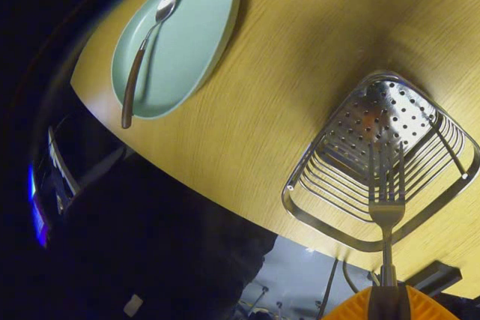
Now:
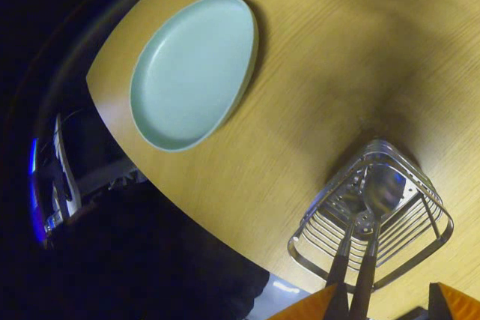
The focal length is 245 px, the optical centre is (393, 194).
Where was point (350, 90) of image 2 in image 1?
[345, 23]
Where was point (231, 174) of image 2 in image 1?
[222, 130]
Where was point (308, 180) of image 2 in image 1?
[305, 123]
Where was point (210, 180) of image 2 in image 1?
[201, 141]
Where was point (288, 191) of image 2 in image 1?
[285, 139]
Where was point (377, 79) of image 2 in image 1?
[374, 9]
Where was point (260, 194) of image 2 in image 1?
[254, 147]
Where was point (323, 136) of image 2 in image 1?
[318, 74]
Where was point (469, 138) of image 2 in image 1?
out of view
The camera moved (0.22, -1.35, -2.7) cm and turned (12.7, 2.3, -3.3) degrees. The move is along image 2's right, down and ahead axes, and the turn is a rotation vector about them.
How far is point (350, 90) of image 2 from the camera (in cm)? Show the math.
Match in image 1: (345, 23)
Lens distortion: too large to triangulate
Depth by eye ≈ 20.3 cm
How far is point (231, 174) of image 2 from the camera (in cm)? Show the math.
Match in image 1: (222, 130)
Lens distortion: too large to triangulate
Depth by eye ≈ 22.2 cm
